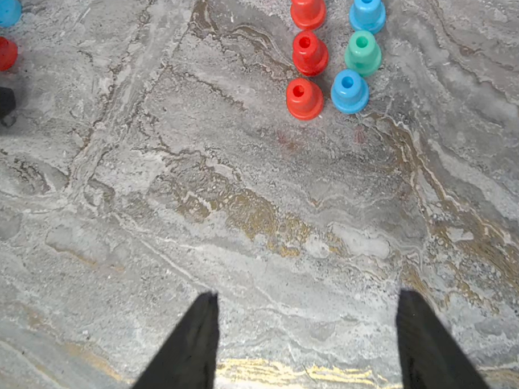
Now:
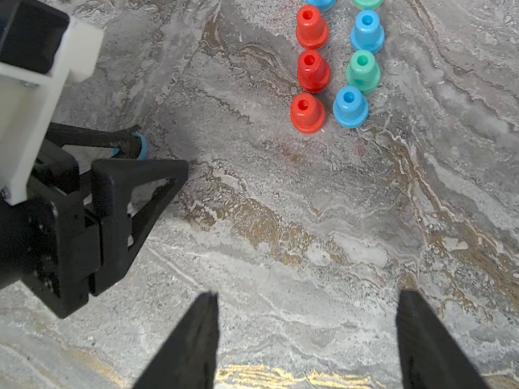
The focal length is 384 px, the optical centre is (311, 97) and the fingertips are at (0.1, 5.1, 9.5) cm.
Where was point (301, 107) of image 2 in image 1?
[296, 93]
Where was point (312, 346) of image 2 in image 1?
[311, 340]
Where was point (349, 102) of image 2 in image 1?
[348, 87]
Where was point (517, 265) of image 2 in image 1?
out of view
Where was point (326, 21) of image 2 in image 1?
out of view
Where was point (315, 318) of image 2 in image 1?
[314, 312]
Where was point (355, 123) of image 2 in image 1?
[354, 109]
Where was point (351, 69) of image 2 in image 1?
[350, 50]
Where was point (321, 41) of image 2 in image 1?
[318, 21]
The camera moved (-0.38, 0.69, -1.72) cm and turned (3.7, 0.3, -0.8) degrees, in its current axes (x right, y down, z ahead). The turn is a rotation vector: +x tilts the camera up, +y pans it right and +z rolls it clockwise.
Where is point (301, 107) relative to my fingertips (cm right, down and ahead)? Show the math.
In image 1: (296, 93)
Lens distortion: small
Without the rotation = (296, 93) rotated by (-3.7, -0.3, 0.8) degrees = (294, 118)
Parallax in y = 118 - 107 = 11 px
Pixels from centre = 118 - 97 = 21 px
Depth = (focal length * move down - pixels from centre * move ahead) / parallax = (384 * 0.69 - 21 * (-1.72)) / 11 = (264.96 - (-36.12)) / 11 = 301.08 / 11 = 27.4 cm
Right of the camera = (x - centre x) * depth / focal length = (301 - 311) * 27.4 / 384 = -0.7 cm
Down from the camera = (y - centre y) * depth / focal length = (107 - 97) * 27.4 / 384 = 0.7 cm
From the fingertips = (right, down, depth) - fingertips = (-0.7, 0.7, 27.4) - (0.1, 5.1, 9.5) = (-0.8, -4.4, 17.9) cm
Between the fingers? no
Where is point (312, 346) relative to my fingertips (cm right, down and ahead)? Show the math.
In image 1: (311, 340)
Lens distortion: small
Without the rotation = (311, 340) rotated by (-3.7, -0.3, 0.8) degrees = (305, 376)
Parallax in y = 376 - 346 = 30 px
Pixels from centre = 376 - 97 = 279 px
Depth = (focal length * move down - pixels from centre * move ahead) / parallax = (384 * 0.69 - 279 * (-1.72)) / 30 = (264.96 - (-479.88)) / 30 = 744.84 / 30 = 24.8 cm
Right of the camera ≈ 0.1 cm
Down from the camera ≈ 15.0 cm
From the fingertips = (right, down, depth) - fingertips = (0.1, 15.0, 24.8) - (0.1, 5.1, 9.5) = (0.0, 9.9, 15.3) cm
Between the fingers? no
